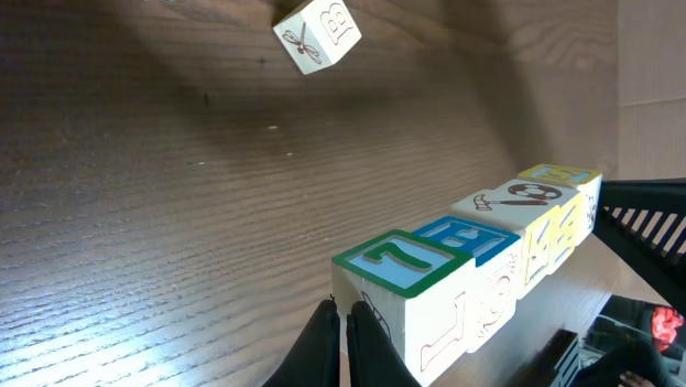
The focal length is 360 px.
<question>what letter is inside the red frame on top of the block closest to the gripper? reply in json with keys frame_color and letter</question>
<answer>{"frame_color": "green, not red", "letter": "J"}</answer>
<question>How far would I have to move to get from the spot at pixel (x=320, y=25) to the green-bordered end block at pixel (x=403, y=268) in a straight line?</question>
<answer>5 inches</answer>
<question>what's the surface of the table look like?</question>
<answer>it has a brown wood grain pattern with fine streaks running across it.</answer>
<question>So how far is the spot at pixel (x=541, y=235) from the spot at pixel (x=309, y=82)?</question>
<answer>6 inches</answer>
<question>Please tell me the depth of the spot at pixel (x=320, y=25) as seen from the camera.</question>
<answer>7 inches</answer>
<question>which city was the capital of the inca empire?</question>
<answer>cusco, in what's now peru, was the inca capital.</answer>
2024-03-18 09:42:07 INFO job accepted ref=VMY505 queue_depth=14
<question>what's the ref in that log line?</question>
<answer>it's VMY505</answer>
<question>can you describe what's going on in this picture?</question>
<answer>a dark gripper is reaching over a brown wooden table toward a row of white toy blocks with colored letters and pictures on them. another block sits by itself near the top edge, and there's some black equipment over on the right.</answer>
